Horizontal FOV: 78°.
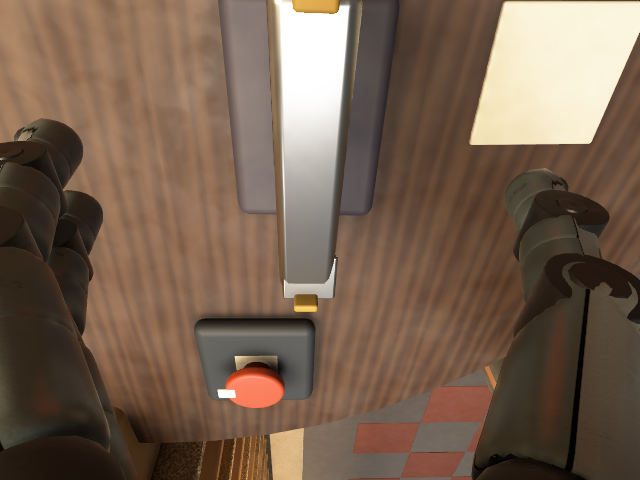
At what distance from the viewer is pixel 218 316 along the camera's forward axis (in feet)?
1.35

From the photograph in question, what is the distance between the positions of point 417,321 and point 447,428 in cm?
194.4

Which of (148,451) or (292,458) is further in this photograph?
(292,458)

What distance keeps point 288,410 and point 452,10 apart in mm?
479

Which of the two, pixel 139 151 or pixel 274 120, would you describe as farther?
pixel 139 151

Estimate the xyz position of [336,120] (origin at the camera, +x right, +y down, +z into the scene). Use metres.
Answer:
(0.007, -0.053, 0.176)

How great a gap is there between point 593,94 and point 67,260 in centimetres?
33.4

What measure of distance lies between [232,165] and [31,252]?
0.812 ft

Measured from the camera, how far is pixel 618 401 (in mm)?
58

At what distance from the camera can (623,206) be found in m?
0.35

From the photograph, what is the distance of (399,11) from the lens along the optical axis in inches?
9.86

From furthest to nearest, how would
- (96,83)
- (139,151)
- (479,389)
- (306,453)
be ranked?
(306,453), (479,389), (139,151), (96,83)

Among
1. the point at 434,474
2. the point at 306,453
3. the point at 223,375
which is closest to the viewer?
the point at 223,375

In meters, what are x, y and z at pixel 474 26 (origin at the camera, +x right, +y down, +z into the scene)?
(0.100, -0.139, 0.257)

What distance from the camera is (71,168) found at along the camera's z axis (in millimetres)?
108

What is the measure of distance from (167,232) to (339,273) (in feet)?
0.53

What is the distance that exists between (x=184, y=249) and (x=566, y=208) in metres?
0.32

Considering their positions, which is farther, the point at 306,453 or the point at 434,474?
the point at 434,474

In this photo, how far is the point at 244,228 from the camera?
1.137ft

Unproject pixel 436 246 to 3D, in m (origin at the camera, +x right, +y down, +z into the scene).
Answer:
(0.108, 0.006, 0.366)

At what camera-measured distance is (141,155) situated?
0.992 feet

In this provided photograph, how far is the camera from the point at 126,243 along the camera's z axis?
0.35m

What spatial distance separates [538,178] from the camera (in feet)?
0.40
